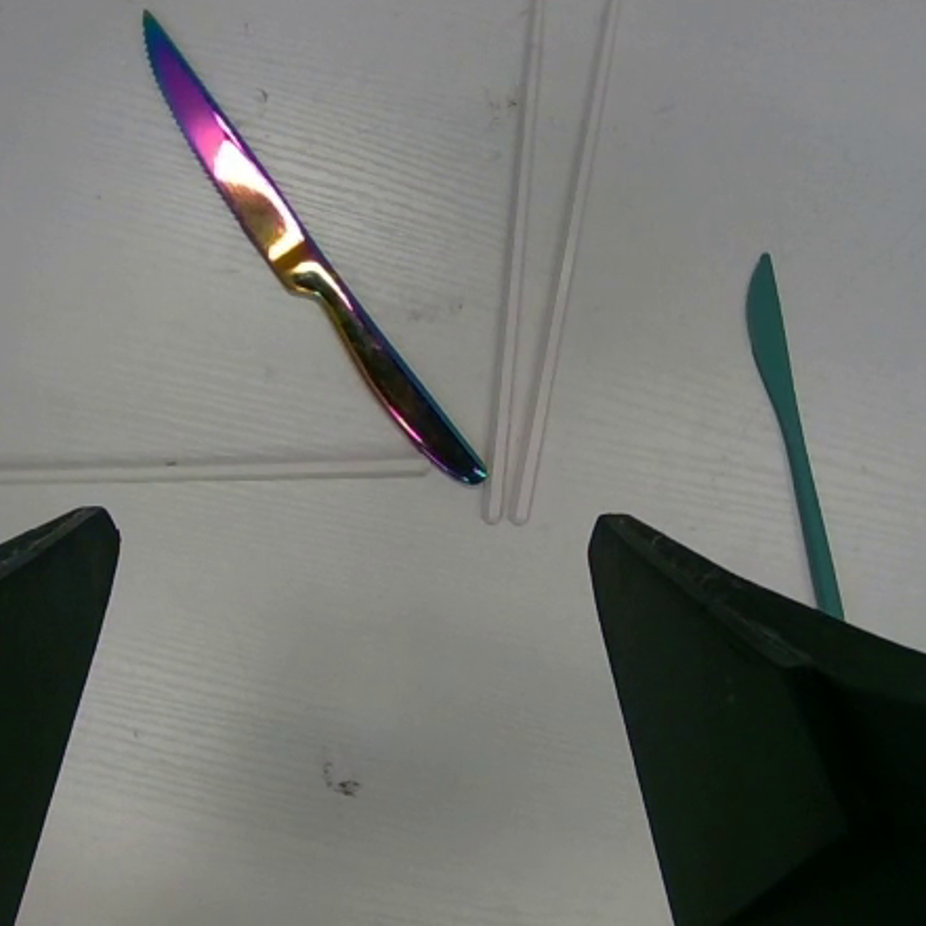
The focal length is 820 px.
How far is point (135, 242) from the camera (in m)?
0.306
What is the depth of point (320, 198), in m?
0.310
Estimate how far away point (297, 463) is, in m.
0.312
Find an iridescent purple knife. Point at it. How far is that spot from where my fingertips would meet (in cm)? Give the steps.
Where the fingertips would meet: pixel (351, 529), depth ≈ 14.9 cm
Iridescent purple knife: pixel (307, 265), depth ≈ 31.0 cm
Ahead = object depth - fingertip depth = 31.0 - 14.9 = 16.1 cm
Right of the fingertips ≈ -2.2 cm
Down from the fingertips ≈ -8.1 cm
Total distance = √(ahead² + right² + down²) = √(16.1² + (-2.2)² + (-8.1)²) = 18.2 cm
